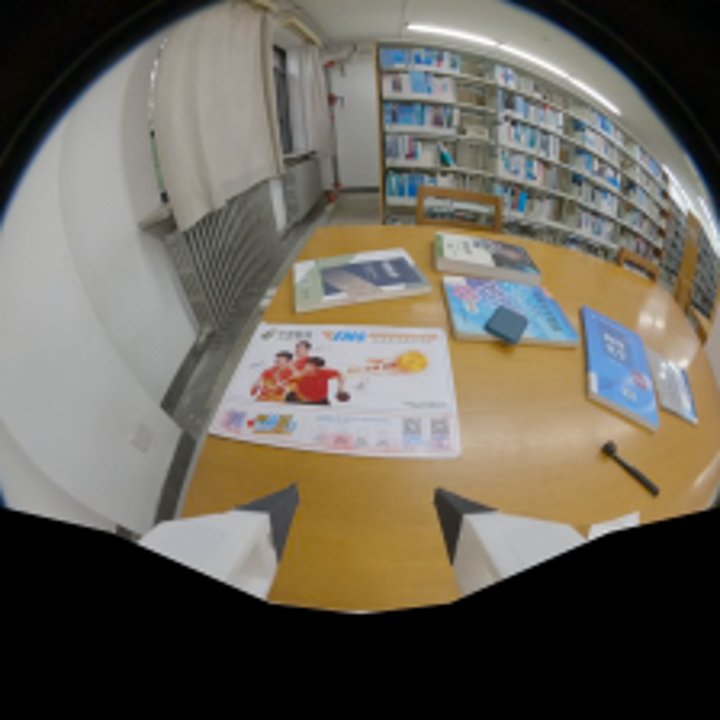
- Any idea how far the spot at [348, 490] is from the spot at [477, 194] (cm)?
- I'd say 116.6 centimeters.
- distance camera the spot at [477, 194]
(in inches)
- I'd say 36.7 inches.
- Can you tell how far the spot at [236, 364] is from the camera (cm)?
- Looks like 149.4 centimeters.
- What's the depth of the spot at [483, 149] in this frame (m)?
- Somewhere near 1.747 meters.
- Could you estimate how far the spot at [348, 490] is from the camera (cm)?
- About 28.1 centimeters.
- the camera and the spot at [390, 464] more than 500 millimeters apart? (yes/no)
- No
